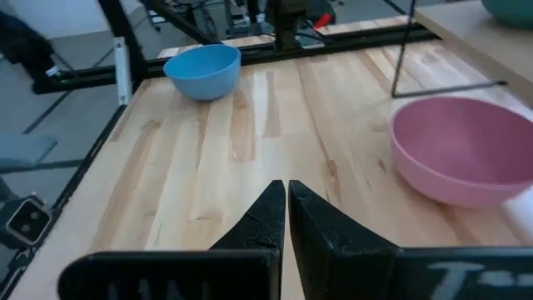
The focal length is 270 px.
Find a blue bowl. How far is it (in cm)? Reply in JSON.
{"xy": [217, 63], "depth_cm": 58.3}
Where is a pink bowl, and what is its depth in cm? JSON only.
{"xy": [463, 138], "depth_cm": 34.4}
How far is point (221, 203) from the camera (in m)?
0.348
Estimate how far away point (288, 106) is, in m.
0.497
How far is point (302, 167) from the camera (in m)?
0.378
